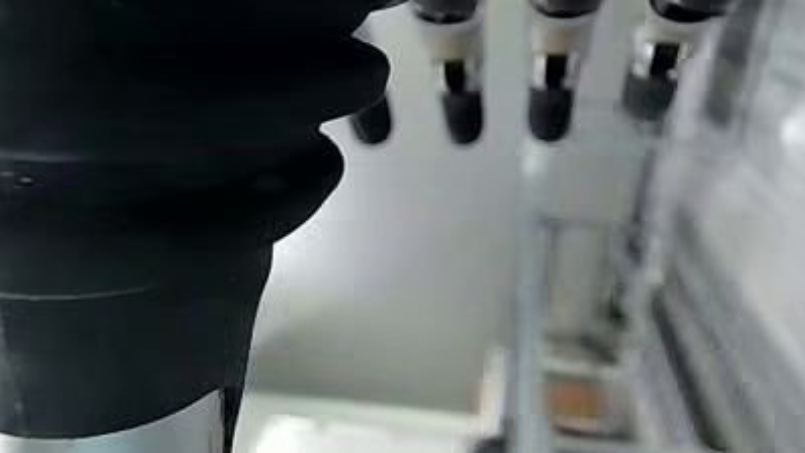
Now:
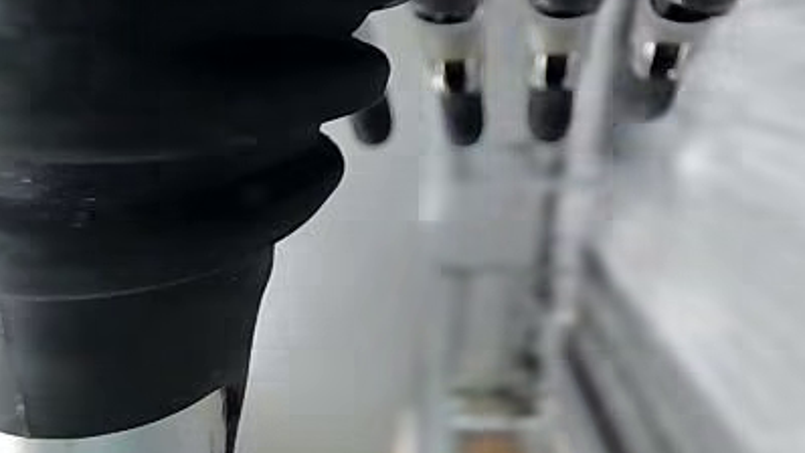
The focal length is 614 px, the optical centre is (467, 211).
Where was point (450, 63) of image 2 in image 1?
on the gripper
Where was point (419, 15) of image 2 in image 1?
on the gripper
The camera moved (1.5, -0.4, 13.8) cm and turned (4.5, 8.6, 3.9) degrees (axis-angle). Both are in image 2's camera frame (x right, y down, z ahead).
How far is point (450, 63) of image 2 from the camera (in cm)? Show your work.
In image 1: it moves with the camera, so can't triangulate
Depth by eye ≈ 15.6 cm
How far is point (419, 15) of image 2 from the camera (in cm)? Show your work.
In image 1: it moves with the camera, so can't triangulate
Depth by eye ≈ 13.9 cm
